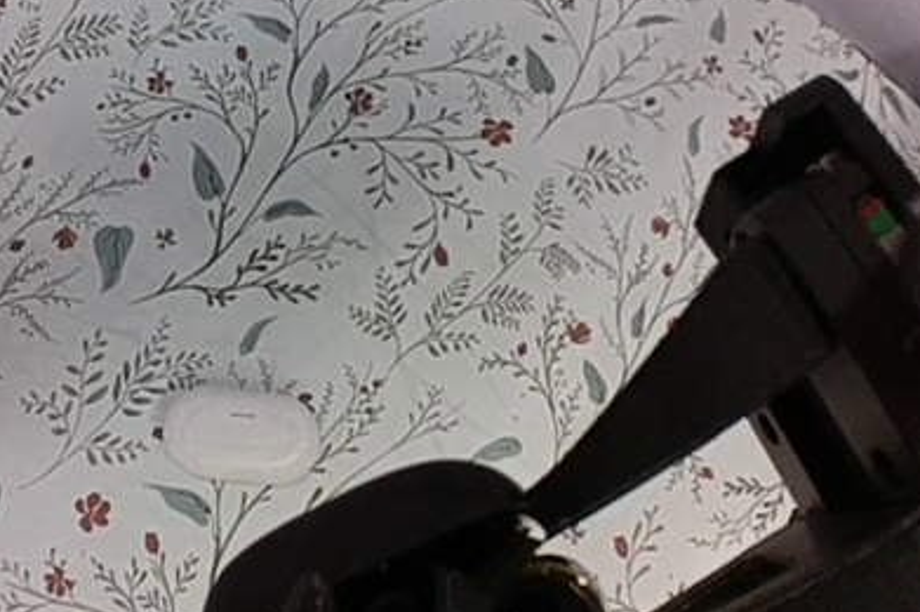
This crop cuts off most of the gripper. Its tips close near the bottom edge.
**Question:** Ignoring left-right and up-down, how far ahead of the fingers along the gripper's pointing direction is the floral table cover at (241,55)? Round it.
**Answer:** About 35cm

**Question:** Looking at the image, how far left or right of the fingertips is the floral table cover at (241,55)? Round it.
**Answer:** Left: 8cm

